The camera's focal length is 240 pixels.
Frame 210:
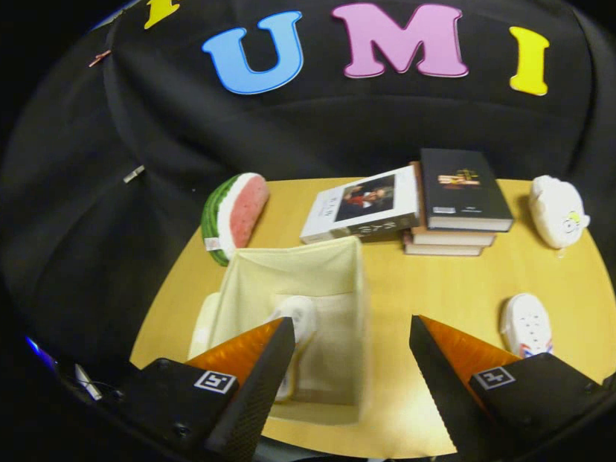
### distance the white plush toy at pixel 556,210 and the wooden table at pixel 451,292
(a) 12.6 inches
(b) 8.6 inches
a

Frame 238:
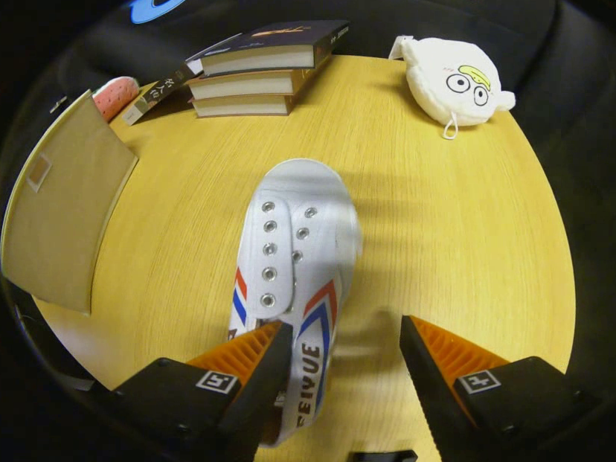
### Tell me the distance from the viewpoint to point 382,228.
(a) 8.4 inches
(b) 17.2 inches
a

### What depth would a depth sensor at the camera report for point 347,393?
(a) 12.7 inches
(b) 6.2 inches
b

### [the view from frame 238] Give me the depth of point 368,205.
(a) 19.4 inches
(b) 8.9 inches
b

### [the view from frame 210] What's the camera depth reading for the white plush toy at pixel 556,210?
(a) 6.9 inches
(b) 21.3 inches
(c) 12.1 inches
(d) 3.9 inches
c

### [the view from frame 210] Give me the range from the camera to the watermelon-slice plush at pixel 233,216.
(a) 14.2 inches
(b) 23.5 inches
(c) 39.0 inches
b

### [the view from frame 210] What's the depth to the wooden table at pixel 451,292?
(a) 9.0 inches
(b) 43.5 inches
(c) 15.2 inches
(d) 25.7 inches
c

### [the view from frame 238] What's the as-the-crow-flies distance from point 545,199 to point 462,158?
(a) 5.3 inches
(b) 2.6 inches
a

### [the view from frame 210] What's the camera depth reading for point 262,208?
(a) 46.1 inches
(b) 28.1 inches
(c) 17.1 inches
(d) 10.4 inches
b

